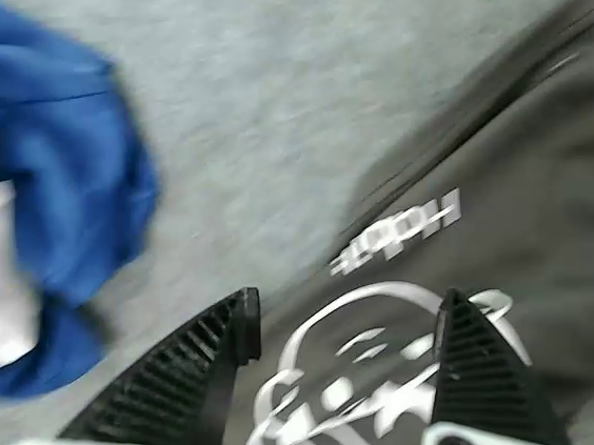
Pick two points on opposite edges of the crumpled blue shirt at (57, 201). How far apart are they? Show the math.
Real span ≈ 19.0 cm
Edges: (57, 33), (57, 388)
Span in the image = 388 − 33 = 355 px
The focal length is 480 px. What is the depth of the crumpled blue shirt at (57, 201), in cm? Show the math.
Depth = focal length × real span / span in the image = 480 × 19.0 / 355 = 25.7 cm
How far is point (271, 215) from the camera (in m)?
0.265
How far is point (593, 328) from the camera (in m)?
0.245
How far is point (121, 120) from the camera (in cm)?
26.0
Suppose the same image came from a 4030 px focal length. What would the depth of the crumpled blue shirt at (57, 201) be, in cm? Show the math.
Depth = focal length × real span / span in the image = 4030 × 19.0 / 355 = 215.7 cm
